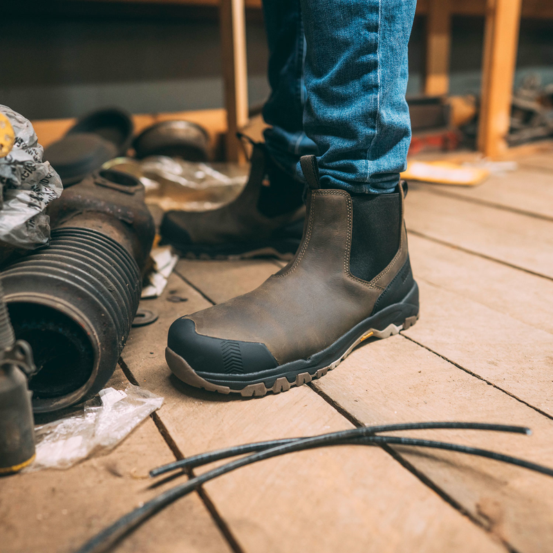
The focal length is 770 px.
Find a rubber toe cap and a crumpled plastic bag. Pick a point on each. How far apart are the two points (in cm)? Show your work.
Rubber toe cap: at (217, 352), depth ≈ 83.8 cm
Crumpled plastic bag: at (93, 427), depth ≈ 80.5 cm
Gap in the image plane ≈ 14.7 cm
Depth gap = 83.8 - 80.5 = 3.3 cm
Total distance = √(gap in the image plane² + depth gap²) = √(14.7² + 3.3²) = 15.1 cm
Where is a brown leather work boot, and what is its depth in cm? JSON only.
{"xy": [306, 301], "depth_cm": 90.4}
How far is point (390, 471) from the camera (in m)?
0.74
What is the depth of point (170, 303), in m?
1.10
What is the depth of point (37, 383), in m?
0.82
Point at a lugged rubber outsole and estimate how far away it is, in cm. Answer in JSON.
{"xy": [279, 382], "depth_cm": 86.3}
